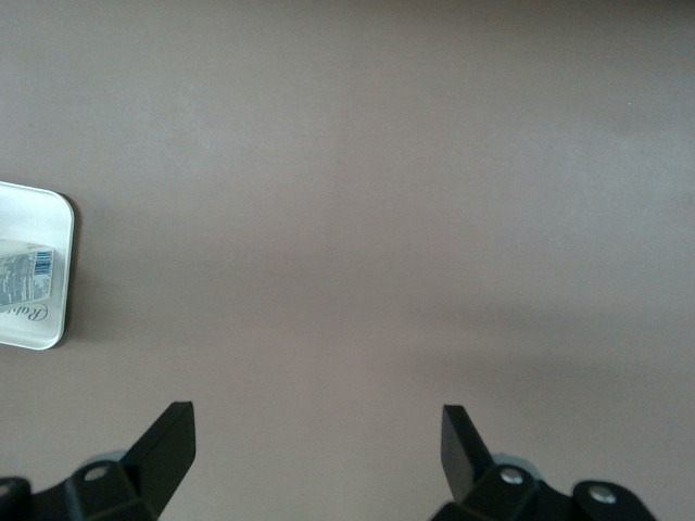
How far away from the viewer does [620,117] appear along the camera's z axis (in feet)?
1.689

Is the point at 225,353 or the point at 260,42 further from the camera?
the point at 225,353

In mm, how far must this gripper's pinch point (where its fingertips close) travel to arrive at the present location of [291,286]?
402

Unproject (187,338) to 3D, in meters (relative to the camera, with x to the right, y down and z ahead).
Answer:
(-0.223, 0.104, 0.575)

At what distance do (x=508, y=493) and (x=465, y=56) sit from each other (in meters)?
0.524

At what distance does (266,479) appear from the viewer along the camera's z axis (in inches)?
23.68

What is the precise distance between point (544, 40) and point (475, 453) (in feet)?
1.783

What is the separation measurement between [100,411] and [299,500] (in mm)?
312

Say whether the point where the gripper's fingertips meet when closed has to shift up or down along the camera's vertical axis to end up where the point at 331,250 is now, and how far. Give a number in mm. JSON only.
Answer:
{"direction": "up", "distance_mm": 75}

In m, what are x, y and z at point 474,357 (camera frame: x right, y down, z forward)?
(0.167, 0.129, 0.565)

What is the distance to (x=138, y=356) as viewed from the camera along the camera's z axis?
1.906 feet

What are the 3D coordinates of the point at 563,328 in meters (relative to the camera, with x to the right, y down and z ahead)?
(0.283, 0.088, 0.556)

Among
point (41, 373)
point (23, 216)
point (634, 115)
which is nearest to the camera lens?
point (634, 115)

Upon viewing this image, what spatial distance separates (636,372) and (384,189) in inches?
16.52

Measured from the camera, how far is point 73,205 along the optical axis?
552 millimetres

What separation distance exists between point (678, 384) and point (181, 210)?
703 mm

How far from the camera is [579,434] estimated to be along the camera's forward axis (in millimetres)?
576

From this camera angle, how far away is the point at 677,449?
574 millimetres

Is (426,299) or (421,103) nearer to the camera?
(421,103)

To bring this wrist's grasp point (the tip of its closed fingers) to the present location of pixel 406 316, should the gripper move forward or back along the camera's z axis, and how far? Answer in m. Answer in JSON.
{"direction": "forward", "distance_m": 0.396}

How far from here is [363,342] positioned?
1.861 feet

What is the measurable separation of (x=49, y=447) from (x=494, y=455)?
2.087ft

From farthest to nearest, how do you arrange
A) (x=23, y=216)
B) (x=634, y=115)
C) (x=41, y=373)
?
1. (x=41, y=373)
2. (x=23, y=216)
3. (x=634, y=115)

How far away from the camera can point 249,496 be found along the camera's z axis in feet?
1.989

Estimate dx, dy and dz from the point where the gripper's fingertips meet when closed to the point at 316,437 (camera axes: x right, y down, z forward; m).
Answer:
(-0.037, 0.188, 0.426)

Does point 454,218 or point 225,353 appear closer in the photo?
point 454,218

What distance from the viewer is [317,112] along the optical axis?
52.5 cm
